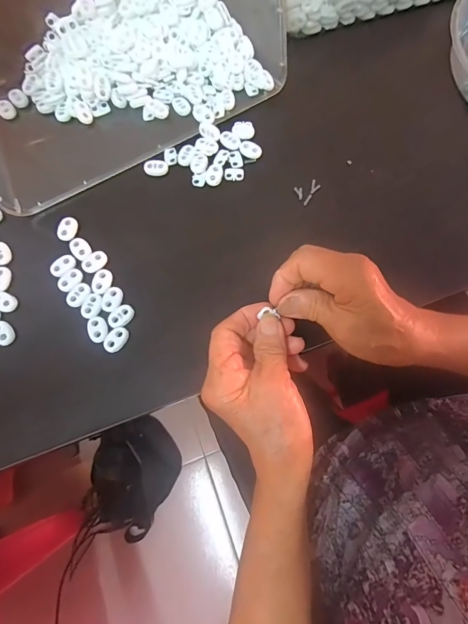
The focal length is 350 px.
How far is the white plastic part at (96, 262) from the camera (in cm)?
31.0
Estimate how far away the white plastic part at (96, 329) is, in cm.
29.4
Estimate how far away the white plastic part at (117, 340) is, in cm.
29.4
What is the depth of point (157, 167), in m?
0.338
